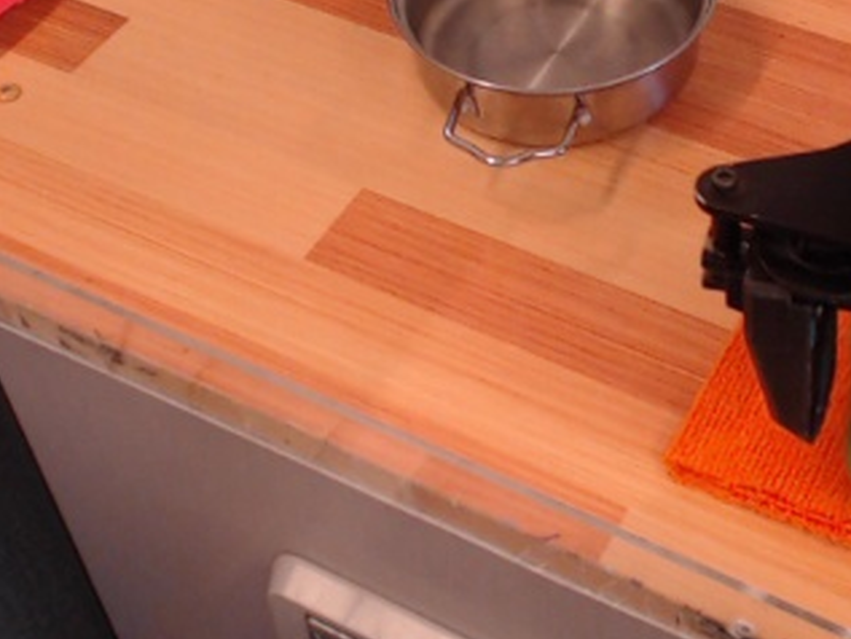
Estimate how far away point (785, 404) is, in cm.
36.1
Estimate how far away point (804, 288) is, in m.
0.34
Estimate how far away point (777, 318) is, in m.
0.34
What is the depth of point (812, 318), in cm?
35.1
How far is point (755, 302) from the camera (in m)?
0.34
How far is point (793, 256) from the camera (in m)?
0.34
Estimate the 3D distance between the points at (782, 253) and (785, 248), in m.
0.002
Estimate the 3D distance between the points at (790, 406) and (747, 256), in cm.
4.2
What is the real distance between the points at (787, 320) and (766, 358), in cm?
1.4
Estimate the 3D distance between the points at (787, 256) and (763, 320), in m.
0.01
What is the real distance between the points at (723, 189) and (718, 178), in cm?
0.3
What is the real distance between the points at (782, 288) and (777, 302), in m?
0.003
